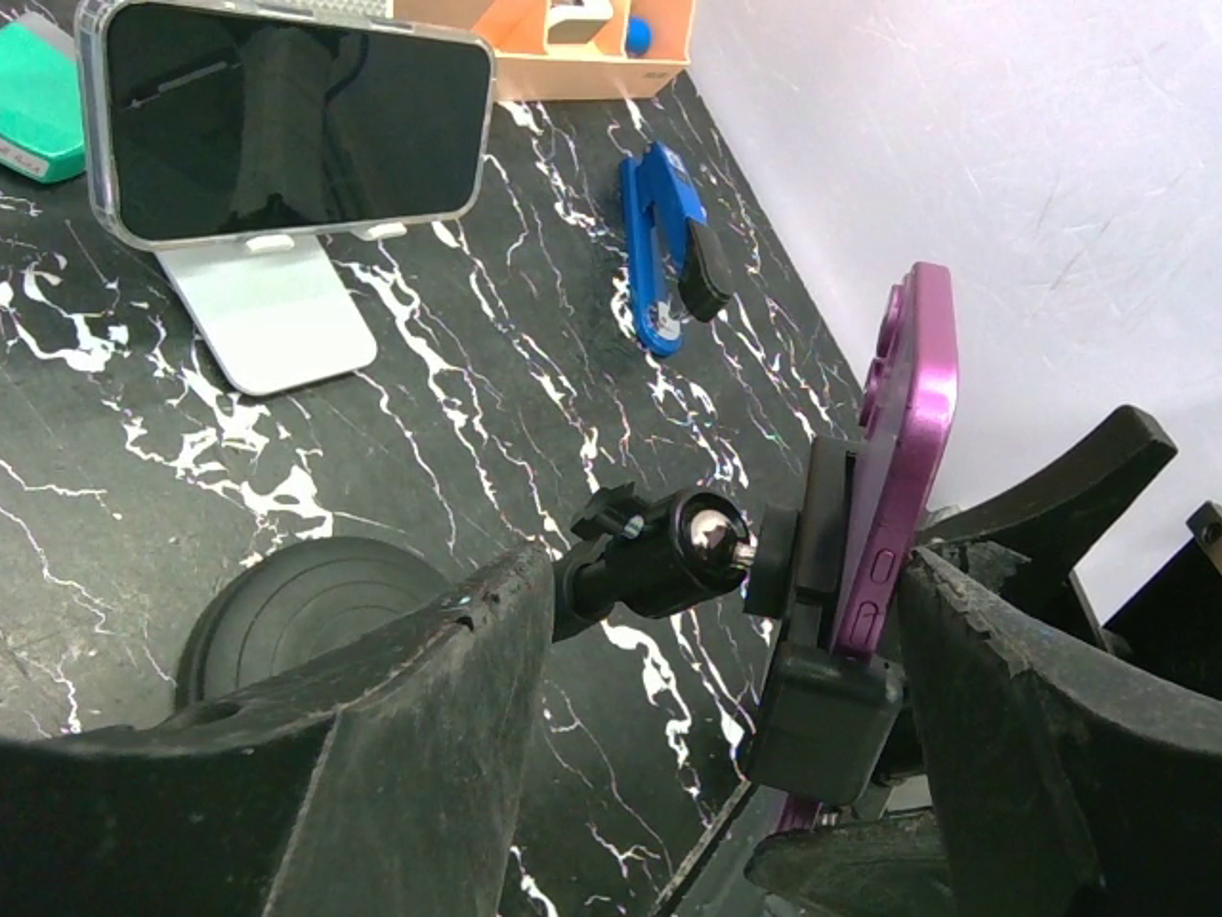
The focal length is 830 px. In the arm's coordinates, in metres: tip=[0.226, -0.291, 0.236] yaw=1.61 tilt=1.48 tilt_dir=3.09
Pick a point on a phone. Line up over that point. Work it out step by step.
Phone: at (281, 119)
Going straight down, the gripper lands at: (232, 758)
Gap right in the picture ≈ -0.076 m (as if seen from straight overhead; perspective puts the point's pixel right of the landing spot)
Gap up in the picture ≈ 0.178 m
Picture right, in the arm's axes = (cos(yaw), sin(yaw)) = (cos(1.61), sin(1.61)) = (-0.039, 0.999)
Picture up, in the arm's axes = (-sin(yaw), cos(yaw)) = (-0.999, -0.039)
Move = gap right × picture right + gap up × picture up = -0.076 × (-0.039, 0.999) + 0.178 × (-0.999, -0.039) = (-0.175, -0.083) m
Goal = tip + move = (0.226, -0.291) + (-0.175, -0.083) = (0.051, -0.374) m
Length of the move = √((-0.175)² + (-0.083)²) = 0.194 m
Lined up before the move (within 0.02 m)? 0.194 ≥ 0.02, so no
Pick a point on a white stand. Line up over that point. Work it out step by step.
White stand: at (264, 295)
Going straight down, the gripper lands at: (232, 758)
Gap right in the picture ≈ -0.046 m (as if seen from straight overhead; perspective puts the point's pixel right of the landing spot)
Gap up in the picture ≈ 0.175 m
Picture right, in the arm's axes = (cos(yaw), sin(yaw)) = (cos(1.61), sin(1.61)) = (-0.039, 0.999)
Picture up, in the arm's axes = (-sin(yaw), cos(yaw)) = (-0.999, -0.039)
Move = gap right × picture right + gap up × picture up = -0.046 × (-0.039, 0.999) + 0.175 × (-0.999, -0.039) = (-0.173, -0.053) m
Goal = tip + move = (0.226, -0.291) + (-0.173, -0.053) = (0.053, -0.344) m
Length of the move = √((-0.173)² + (-0.053)²) = 0.181 m
Lined up before the move (within 0.02 m)? 0.181 ≥ 0.02, so no
